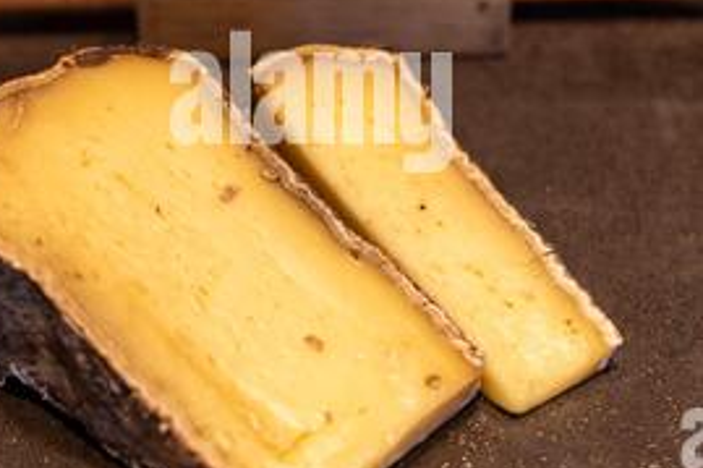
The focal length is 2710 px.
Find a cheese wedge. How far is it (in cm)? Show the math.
Location: (435, 215)
Opposite edges: (286, 53), (581, 380)
Span in the image = sqrt((581 - 286)^2 + (380 - 53)^2) = 440 px
True span: about 8.3 cm
Distance = focal length * true span / span in the image = 2710 * 8.3 / 440 = 51.1 cm
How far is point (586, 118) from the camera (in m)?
0.568
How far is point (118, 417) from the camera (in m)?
0.476
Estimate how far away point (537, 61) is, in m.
0.586
